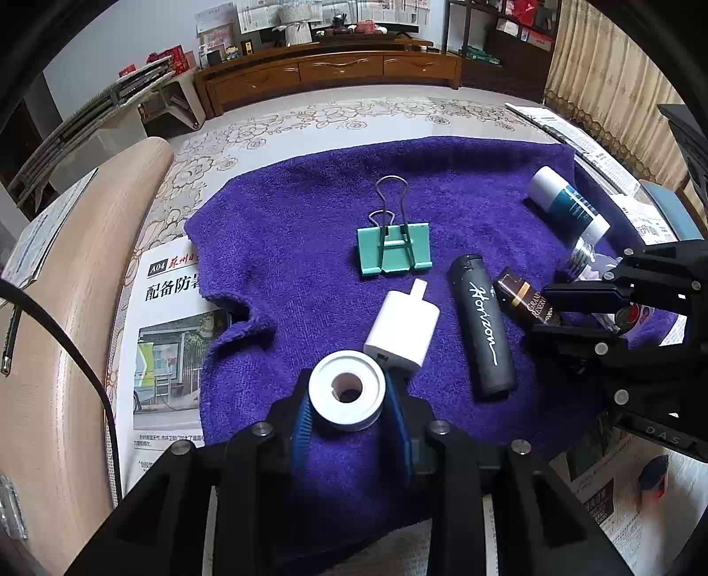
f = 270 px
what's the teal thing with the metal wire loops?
it's a binder clip.
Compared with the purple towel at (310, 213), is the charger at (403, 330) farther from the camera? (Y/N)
N
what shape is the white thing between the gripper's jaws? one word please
round
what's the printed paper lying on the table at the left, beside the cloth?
it's a newspaper.
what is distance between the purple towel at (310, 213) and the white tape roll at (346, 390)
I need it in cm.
11.9 cm
